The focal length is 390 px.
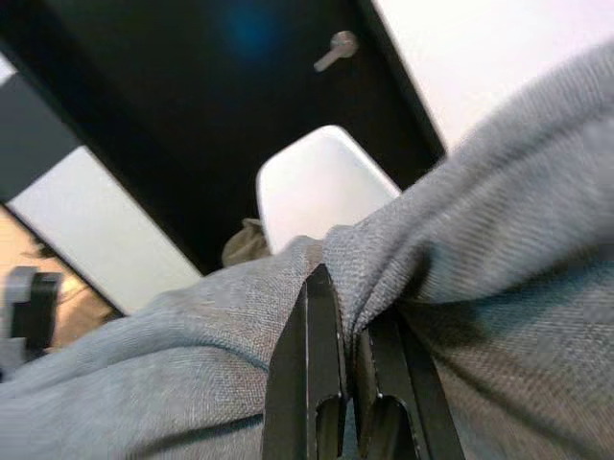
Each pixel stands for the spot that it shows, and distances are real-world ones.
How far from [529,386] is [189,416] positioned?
0.086 metres

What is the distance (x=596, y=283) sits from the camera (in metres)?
0.070

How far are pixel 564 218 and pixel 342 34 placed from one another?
0.985m

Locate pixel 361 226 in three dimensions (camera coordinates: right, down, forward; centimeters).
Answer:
(1.2, 0.0, 9.0)

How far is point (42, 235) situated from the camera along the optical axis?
1.063 m

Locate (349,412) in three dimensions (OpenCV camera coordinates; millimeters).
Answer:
(9, 40, 82)

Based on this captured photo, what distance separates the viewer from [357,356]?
82mm

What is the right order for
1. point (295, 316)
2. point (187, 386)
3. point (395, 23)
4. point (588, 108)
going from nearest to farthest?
point (588, 108) → point (295, 316) → point (187, 386) → point (395, 23)

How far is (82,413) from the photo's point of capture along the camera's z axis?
127 mm

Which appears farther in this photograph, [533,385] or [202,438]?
[202,438]

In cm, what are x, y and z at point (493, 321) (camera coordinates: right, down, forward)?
(4.0, 2.1, 8.3)

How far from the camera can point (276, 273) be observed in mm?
123

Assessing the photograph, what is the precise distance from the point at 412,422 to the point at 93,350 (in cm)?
12.0

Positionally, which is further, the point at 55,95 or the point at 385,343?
the point at 55,95

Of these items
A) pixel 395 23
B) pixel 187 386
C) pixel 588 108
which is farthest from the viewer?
pixel 395 23

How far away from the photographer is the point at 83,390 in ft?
0.439

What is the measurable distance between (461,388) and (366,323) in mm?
31

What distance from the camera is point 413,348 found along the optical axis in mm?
79

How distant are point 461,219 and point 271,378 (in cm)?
4.8

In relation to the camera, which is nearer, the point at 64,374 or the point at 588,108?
the point at 588,108

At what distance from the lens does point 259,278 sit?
0.124 m

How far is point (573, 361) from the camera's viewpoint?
7.4cm

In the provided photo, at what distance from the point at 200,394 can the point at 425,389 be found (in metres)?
0.067
